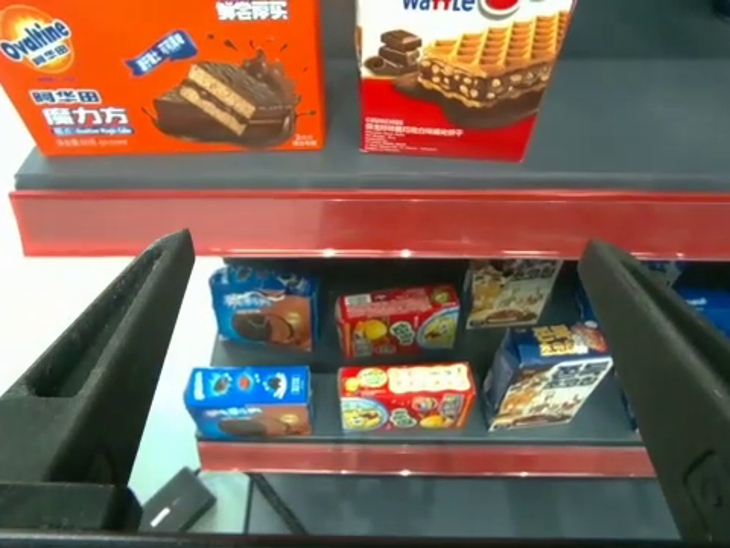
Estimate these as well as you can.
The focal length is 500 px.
Would you say point x=339, y=458 or point x=318, y=34 is farther from the camera? Reply in plain English. Answer: Point x=339, y=458.
closer to camera: point x=534, y=493 or point x=149, y=104? Reply in plain English. Answer: I'd say point x=149, y=104.
Report the depth value at the wafer box at x=461, y=76. Reply in plain English. Answer: Depth: 25.9 cm.
If I drew a straight line from the wafer box at x=461, y=76 to the orange cake box at x=148, y=76, how long would it be? Reply in plain English. Answer: Roughly 16.5 cm in a straight line.
